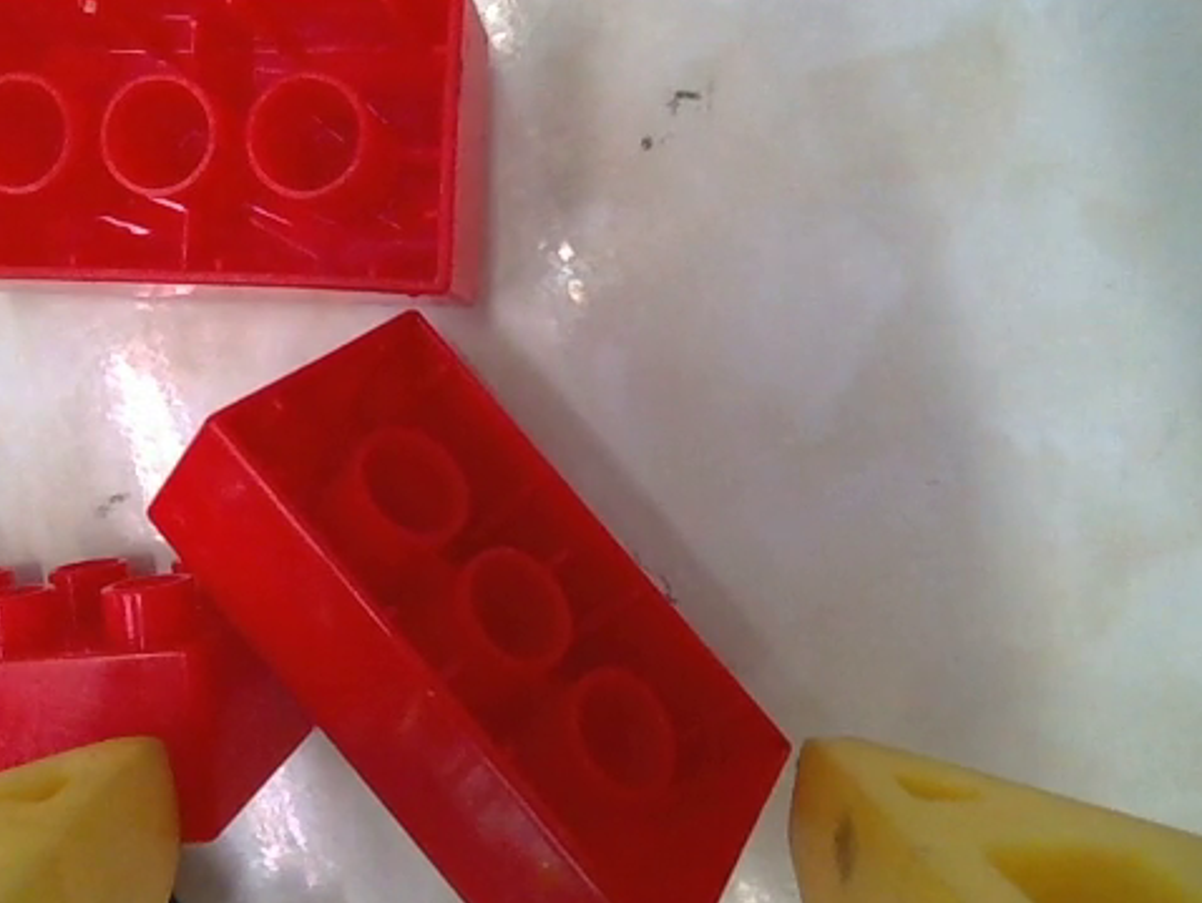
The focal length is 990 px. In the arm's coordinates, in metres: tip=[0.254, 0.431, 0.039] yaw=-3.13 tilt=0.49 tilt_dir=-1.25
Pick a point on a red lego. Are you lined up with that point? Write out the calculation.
Red lego: at (373, 524)
Spot straight below the gripper: (484, 789)
Gap right in the image: about -0.010 m
Gap up in the image: about 0.025 m
Image right, in the arm's axes = (cos(yaw), sin(yaw)) = (cos(-3.13), sin(-3.13)) = (-1.000, -0.012)
Image up, in the arm's axes = (-sin(yaw), cos(yaw)) = (0.012, -1.000)
Move = gap right * image right + gap up * image up = -0.010 * (-1.000, -0.012) + 0.025 * (0.012, -1.000) = (0.010, -0.025) m
Target = tip + move = (0.254, 0.431) + (0.010, -0.025) = (0.264, 0.406) m
Distance to move = sqrt(0.010^2 + (-0.025)^2) = 0.027 m
Lined up (within 0.02 m)? 0.027 >= 0.02, so no
